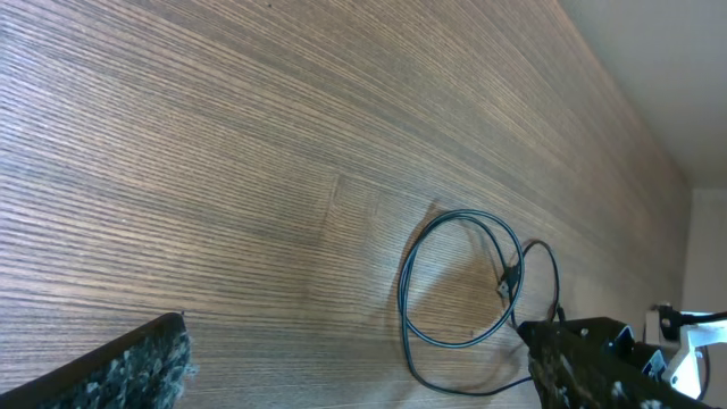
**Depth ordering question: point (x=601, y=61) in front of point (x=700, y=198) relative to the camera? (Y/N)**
Y.

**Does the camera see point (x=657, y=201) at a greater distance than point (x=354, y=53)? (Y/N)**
Y.

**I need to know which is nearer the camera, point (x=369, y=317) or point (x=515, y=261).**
Going with point (x=369, y=317).

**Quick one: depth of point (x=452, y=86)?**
I'd say 30.7 cm.

